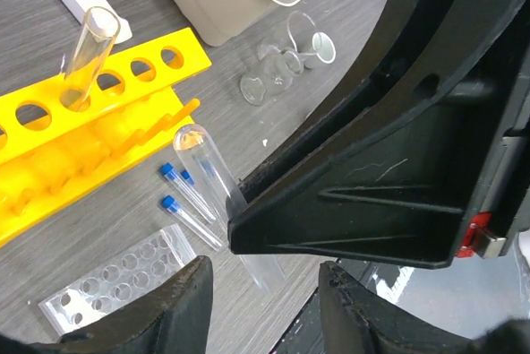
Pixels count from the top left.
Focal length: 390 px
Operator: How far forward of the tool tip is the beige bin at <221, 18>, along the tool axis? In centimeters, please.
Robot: 36 cm or so.
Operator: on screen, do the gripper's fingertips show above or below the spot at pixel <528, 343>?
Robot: In the photo, the gripper's fingertips are above the spot at pixel <528, 343>.
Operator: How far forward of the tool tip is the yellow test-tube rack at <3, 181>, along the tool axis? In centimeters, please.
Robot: 14 cm or so.
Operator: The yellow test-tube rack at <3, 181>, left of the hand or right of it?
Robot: Looks like left.
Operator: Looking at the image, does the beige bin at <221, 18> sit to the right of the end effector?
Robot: Nope
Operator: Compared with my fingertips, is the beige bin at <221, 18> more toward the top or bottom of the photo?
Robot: The beige bin at <221, 18> is closer to the top edge than the fingertips.
